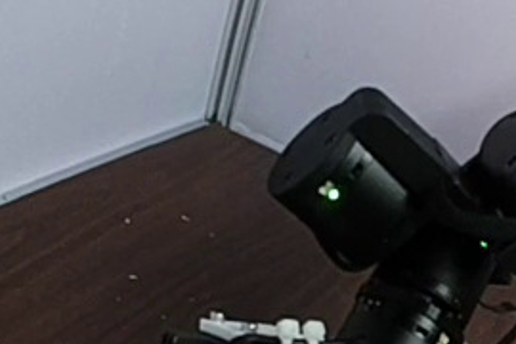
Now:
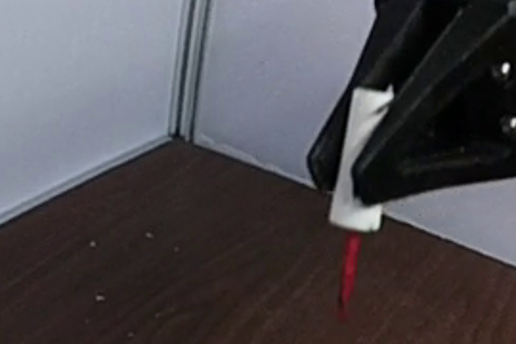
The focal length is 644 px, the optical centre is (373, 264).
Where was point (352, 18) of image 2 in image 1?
[404, 21]
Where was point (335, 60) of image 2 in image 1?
[377, 64]
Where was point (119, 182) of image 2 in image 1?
[155, 161]
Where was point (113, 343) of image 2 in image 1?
[145, 324]
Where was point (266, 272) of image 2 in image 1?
[301, 267]
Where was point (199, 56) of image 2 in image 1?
[245, 43]
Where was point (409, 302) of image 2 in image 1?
hidden
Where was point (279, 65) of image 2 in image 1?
[326, 61]
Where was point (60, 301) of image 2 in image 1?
[91, 275]
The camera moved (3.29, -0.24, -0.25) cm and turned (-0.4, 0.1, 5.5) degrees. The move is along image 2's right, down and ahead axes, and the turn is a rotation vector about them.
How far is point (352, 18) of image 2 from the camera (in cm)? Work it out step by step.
Same point in image 1: (404, 21)
Lens distortion: too large to triangulate
Depth by eye: about 73.5 cm
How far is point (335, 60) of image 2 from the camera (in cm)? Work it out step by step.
Same point in image 1: (377, 64)
Lens distortion: too large to triangulate
Depth by eye: about 76.5 cm
